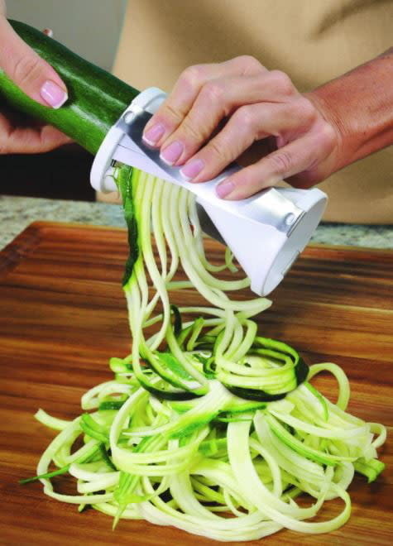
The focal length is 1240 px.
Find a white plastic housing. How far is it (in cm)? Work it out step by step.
Pixel: (227, 217)
Edge pixels: (107, 134), (301, 250)
Apparent size = √((301 − 107)² + (250 − 134)²) = 226 px
True size ≈ 13.3 cm
Distance from the camera = focal length × true size / apparent size = 1240 × 13.3 / 226 = 73.0 cm
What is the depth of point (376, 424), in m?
0.798
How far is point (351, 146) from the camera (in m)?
0.870
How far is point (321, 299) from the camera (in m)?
0.956
